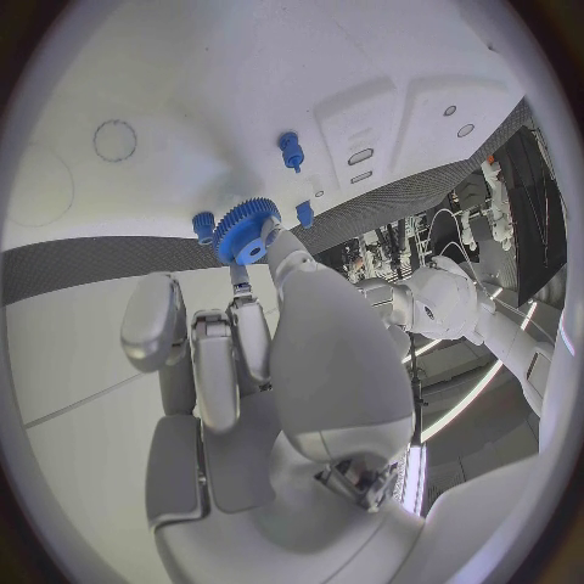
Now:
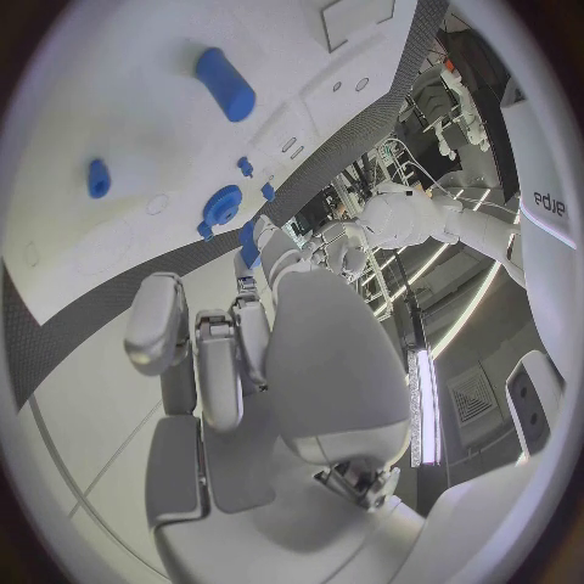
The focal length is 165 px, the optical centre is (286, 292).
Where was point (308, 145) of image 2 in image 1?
[377, 174]
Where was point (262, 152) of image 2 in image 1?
[323, 142]
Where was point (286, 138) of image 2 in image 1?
[364, 141]
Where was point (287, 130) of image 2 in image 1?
[372, 129]
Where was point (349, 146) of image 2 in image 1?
[402, 202]
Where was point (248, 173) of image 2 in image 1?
[294, 163]
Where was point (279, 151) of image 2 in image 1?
[344, 158]
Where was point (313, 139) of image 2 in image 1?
[385, 169]
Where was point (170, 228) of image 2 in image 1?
[145, 200]
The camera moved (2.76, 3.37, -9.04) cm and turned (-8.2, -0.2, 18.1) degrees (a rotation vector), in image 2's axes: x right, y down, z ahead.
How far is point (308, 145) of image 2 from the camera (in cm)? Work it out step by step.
In image 1: (377, 174)
Lens distortion: too large to triangulate
Depth by eye ≈ 23.0 cm
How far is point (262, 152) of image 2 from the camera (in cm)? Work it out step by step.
In image 1: (323, 142)
Lens distortion: too large to triangulate
Depth by eye ≈ 18.0 cm
